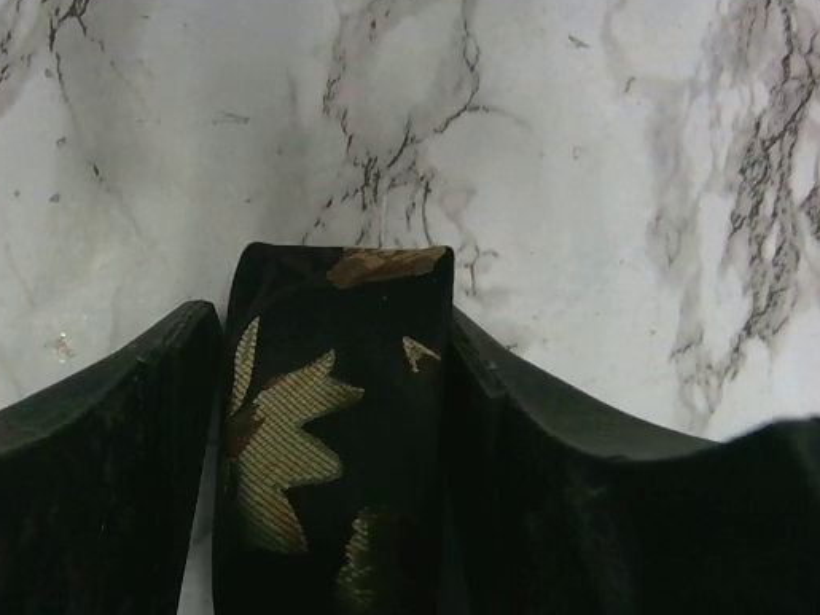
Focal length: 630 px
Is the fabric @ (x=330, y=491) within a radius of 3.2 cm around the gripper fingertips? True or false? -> false
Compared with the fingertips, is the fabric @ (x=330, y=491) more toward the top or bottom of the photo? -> bottom
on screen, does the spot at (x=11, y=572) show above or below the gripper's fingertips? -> below
